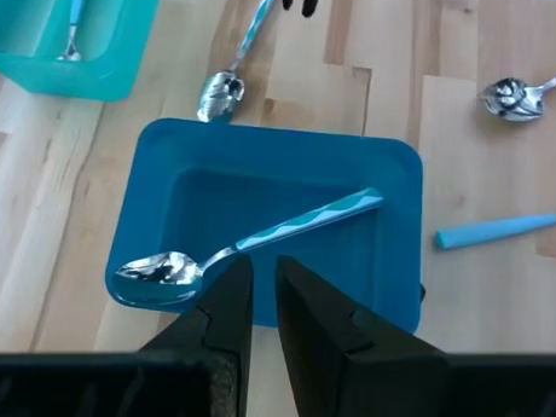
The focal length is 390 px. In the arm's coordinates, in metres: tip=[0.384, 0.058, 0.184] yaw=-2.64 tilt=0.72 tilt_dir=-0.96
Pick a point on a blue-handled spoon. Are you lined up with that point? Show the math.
Blue-handled spoon: pixel (513, 100)
Spot straight below the gripper: (267, 321)
Gap right in the image ≈ 0.199 m
Gap up in the image ≈ 0.163 m
Image right, in the arm's axes = (cos(yaw), sin(yaw)) = (cos(-2.64), sin(-2.64)) = (-0.877, -0.481)
Image up, in the arm's axes = (-sin(yaw), cos(yaw)) = (0.481, -0.877)
Move = gap right × image right + gap up × image up = 0.199 × (-0.877, -0.481) + 0.163 × (0.481, -0.877) = (-0.096, -0.239) m
Goal = tip + move = (0.384, 0.058) + (-0.096, -0.239) = (0.288, -0.181) m
Distance to move = √((-0.096)² + (-0.239)²) = 0.258 m
Lined up (within 0.02 m)? 0.258 ≥ 0.02, so no
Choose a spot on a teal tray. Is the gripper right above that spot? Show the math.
Teal tray: pixel (19, 25)
Spot straight below the gripper: (267, 321)
Gap right in the image ≈ -0.221 m
Gap up in the image ≈ 0.264 m
Image right, in the arm's axes = (cos(yaw), sin(yaw)) = (cos(-2.64), sin(-2.64)) = (-0.877, -0.481)
Image up, in the arm's axes = (-sin(yaw), cos(yaw)) = (0.481, -0.877)
Move = gap right × image right + gap up × image up = -0.221 × (-0.877, -0.481) + 0.264 × (0.481, -0.877) = (0.321, -0.125) m
Goal = tip + move = (0.384, 0.058) + (0.321, -0.125) = (0.705, -0.067) m
Distance to move = √(0.321² + (-0.125)²) = 0.344 m
Lined up (within 0.02 m)? 0.344 ≥ 0.02, so no
